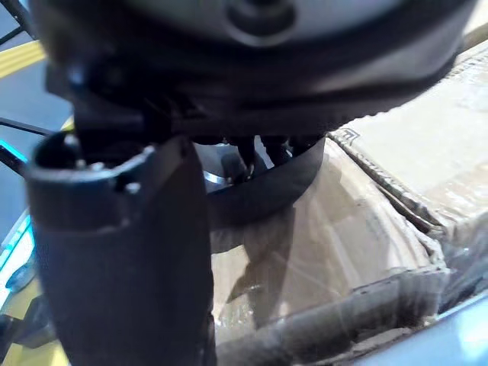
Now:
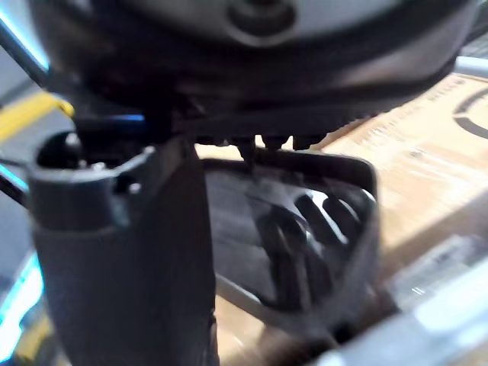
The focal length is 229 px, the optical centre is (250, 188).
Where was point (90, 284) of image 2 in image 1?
on the gripper
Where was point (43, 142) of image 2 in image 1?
on the gripper
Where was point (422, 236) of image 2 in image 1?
out of view
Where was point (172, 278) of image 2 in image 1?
on the gripper
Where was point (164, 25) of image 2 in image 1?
on the gripper
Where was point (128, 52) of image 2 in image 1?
on the gripper
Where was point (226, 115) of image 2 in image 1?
on the gripper
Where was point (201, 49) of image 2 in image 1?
on the gripper
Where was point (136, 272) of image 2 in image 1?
on the gripper
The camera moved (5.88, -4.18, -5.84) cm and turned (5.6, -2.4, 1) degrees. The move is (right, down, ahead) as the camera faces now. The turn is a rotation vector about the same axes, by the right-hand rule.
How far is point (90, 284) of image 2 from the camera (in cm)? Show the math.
Match in image 1: it moves with the camera, so can't triangulate
Estimated depth ≈ 4.8 cm
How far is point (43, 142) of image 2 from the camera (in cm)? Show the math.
Match in image 1: it moves with the camera, so can't triangulate
Estimated depth ≈ 4.8 cm
